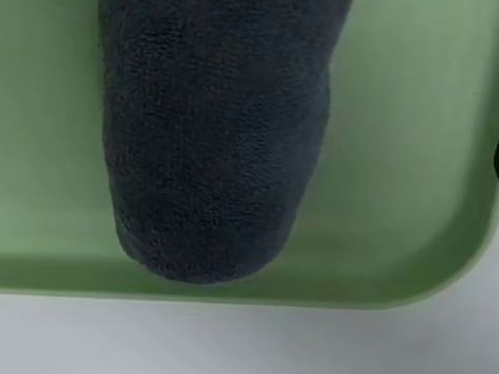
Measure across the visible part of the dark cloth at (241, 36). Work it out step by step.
True size ≈ 5.2 cm
Edges: (100, 36), (339, 36)
Size in pixels = 339 - 100 = 239 px
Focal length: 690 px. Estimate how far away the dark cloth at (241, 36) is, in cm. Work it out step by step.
Distance from the camera = focal length × true size / size in pixels = 690 × 5.2 / 239 = 15.0 cm
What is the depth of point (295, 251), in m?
0.22
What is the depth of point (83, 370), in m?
0.27
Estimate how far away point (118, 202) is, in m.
0.18
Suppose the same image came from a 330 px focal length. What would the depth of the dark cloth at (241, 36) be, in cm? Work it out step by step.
Distance from the camera = focal length × true size / size in pixels = 330 × 5.2 / 239 = 7.2 cm
